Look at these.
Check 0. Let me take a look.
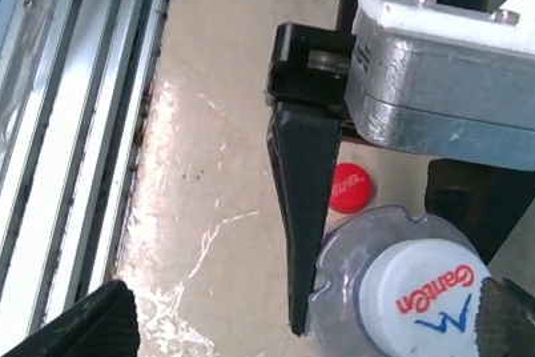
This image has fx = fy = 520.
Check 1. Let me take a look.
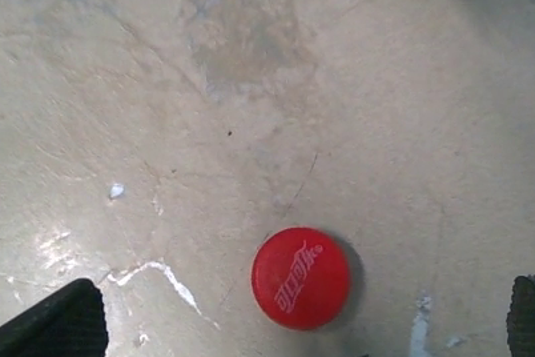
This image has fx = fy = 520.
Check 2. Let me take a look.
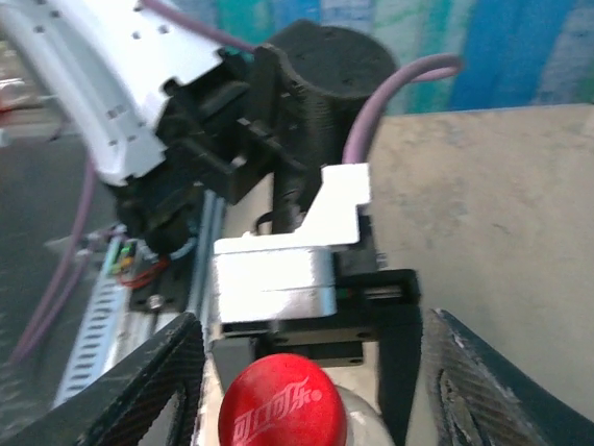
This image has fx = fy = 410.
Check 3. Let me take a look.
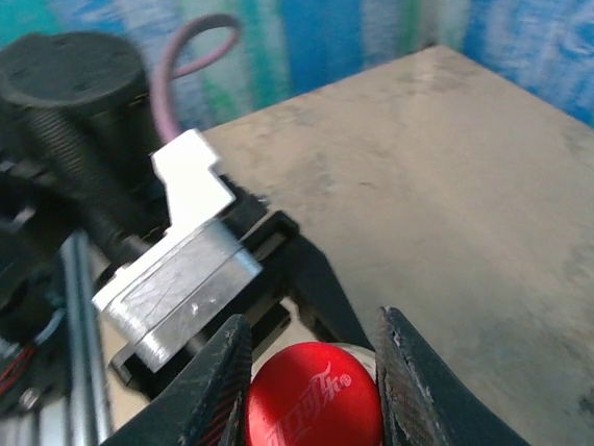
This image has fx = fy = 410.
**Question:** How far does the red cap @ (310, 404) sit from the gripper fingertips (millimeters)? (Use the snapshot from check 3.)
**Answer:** 22

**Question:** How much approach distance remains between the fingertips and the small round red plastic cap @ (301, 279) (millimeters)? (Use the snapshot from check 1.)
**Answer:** 46

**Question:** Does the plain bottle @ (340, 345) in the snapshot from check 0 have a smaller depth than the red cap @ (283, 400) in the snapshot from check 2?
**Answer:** no

